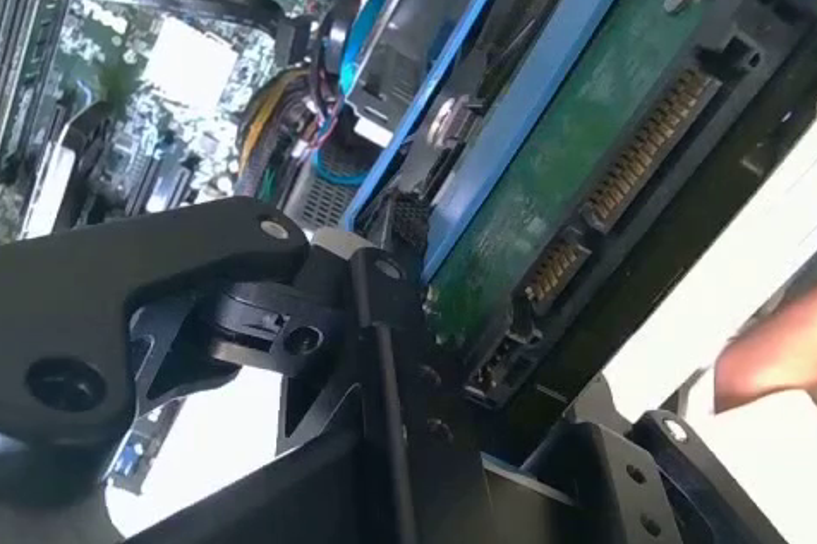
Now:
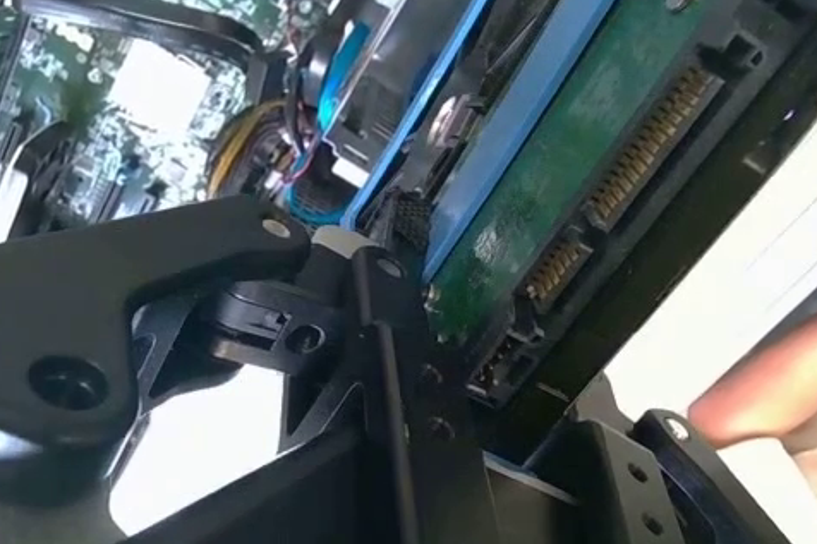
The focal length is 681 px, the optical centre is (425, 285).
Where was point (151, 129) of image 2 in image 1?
[184, 105]
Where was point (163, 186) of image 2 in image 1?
[197, 159]
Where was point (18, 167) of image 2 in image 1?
[65, 144]
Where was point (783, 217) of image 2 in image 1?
[799, 165]
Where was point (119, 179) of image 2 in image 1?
[156, 154]
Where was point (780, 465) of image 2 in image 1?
[808, 417]
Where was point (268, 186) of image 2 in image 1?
[295, 155]
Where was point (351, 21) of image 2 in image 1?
out of view
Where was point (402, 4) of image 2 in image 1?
out of view
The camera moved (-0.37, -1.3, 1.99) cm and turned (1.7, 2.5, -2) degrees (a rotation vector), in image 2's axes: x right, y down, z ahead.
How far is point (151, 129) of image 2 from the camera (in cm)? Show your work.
Match in image 1: (184, 105)
Lens distortion: small
Without the rotation = (184, 105) rotated by (-1.7, -2.5, 2) degrees = (158, 115)
Parallax in y = 115 - 129 = -14 px
Pixels from centre = 115 - 285 = -170 px
Depth = (focal length * move down - pixels from centre * move ahead) / parallax = (681 * (-1.3) - (-170) * 1.99) / (-14) = (-885.3 - (-338.3)) / (-14) = -547 / (-14) = 39.1 cm
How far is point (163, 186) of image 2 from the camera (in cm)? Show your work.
Match in image 1: (197, 159)
Lens distortion: small
Without the rotation = (197, 159) rotated by (-1.7, -2.5, 2) degrees = (169, 170)
Parallax in y = 170 - 186 = -16 px
Pixels from centre = 170 - 285 = -115 px
Depth = (focal length * move down - pixels from centre * move ahead) / parallax = (681 * (-1.3) - (-115) * 1.99) / (-16) = (-885.3 - (-228.85)) / (-16) = -656.45 / (-16) = 41.0 cm
